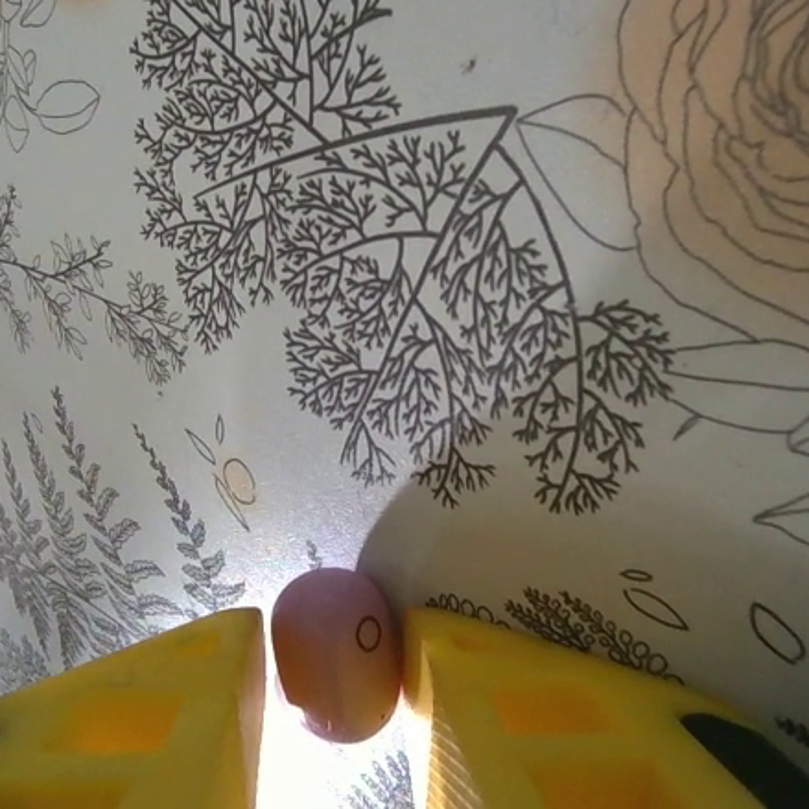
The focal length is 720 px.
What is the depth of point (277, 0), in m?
0.083
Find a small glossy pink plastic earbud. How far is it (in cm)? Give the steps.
Location: (332, 653)
Edges: (337, 568), (337, 741)
Span in pixels = 741 - 568 = 173 px
True span: about 2.1 cm
Distance from the camera = focal length * true span / span in pixels = 720 * 2.1 / 173 = 8.7 cm
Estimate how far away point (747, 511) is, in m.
0.062
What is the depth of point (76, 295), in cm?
13.2
